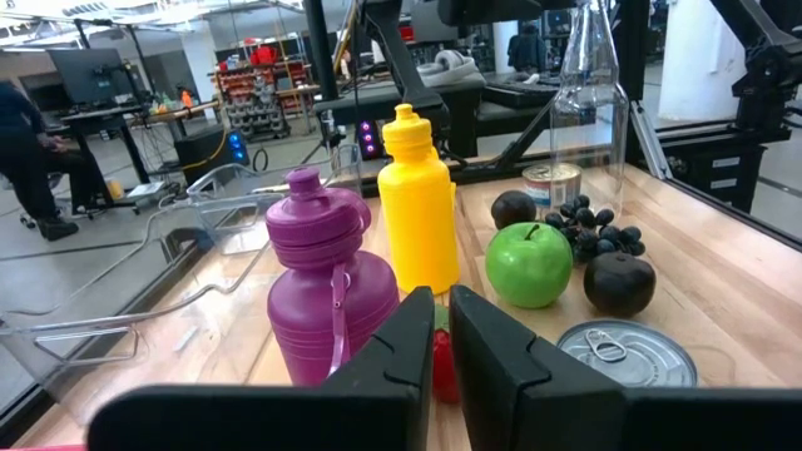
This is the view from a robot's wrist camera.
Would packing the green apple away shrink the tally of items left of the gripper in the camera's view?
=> No.
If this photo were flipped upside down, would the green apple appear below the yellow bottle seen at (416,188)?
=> No.
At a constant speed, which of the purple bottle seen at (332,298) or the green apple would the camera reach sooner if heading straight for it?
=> The purple bottle.
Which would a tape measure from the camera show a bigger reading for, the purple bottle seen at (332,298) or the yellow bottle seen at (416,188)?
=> The yellow bottle.
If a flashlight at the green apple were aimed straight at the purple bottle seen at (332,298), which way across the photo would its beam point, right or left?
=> Left.
